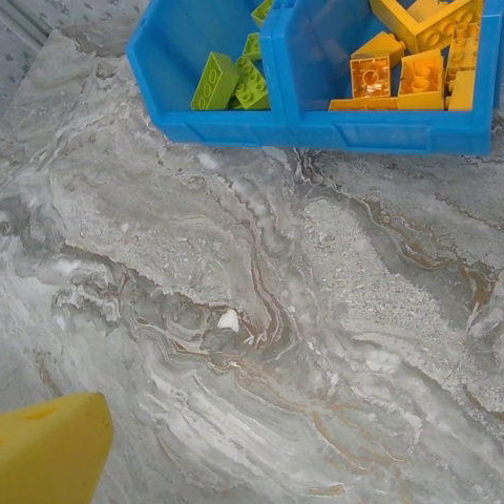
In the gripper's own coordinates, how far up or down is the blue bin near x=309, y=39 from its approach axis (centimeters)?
up: 9
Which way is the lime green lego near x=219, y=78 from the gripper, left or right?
left
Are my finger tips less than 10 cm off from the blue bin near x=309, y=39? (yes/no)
No
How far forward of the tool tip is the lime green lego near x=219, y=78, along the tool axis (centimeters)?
34
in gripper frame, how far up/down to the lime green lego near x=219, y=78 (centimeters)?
up: 6
